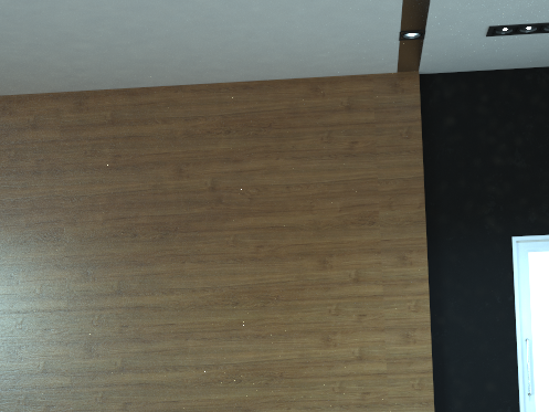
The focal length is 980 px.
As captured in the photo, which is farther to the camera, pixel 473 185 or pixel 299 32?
pixel 473 185

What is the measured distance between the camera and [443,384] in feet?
28.9

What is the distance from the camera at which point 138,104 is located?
30.7ft

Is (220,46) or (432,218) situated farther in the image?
(432,218)

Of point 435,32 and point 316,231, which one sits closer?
point 435,32

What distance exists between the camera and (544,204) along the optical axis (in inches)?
352

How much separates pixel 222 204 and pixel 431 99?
2.16 metres

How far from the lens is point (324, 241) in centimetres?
901

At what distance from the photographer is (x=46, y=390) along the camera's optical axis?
9.10 meters

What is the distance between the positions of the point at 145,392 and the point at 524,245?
3.75 metres

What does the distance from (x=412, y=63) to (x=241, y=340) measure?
2936 mm

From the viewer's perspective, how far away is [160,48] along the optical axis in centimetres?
816

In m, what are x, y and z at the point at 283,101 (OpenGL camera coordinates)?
(0.09, 0.96, -9.21)

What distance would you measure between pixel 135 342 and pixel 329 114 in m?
2.77

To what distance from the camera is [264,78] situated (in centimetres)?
921

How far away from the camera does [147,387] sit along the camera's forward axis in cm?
900

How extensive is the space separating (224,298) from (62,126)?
222 centimetres

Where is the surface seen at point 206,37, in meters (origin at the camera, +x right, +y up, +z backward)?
(-0.53, 1.31, -7.91)

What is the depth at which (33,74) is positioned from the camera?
8.82m

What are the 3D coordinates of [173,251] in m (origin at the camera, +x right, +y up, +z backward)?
(-0.93, -0.42, -9.14)

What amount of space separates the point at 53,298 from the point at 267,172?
7.60 ft
